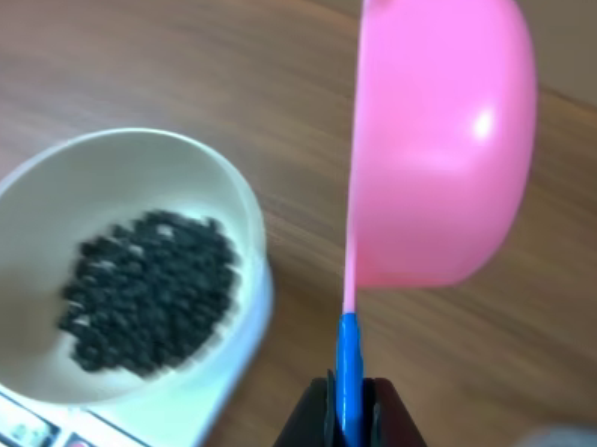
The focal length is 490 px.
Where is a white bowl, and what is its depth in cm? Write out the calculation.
Location: (124, 172)
Opposite edges: (71, 140), (139, 391)
Size in the image = sqrt((139 - 71)^2 + (391 - 140)^2) = 260 px
Physical size ≈ 15.9 cm
Depth = focal length * physical size / size in the image = 490 * 15.9 / 260 = 30.0 cm
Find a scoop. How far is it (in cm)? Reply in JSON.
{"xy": [445, 60], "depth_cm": 9.2}
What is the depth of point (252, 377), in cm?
34.1
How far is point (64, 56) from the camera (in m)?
0.46
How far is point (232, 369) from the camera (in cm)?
32.3
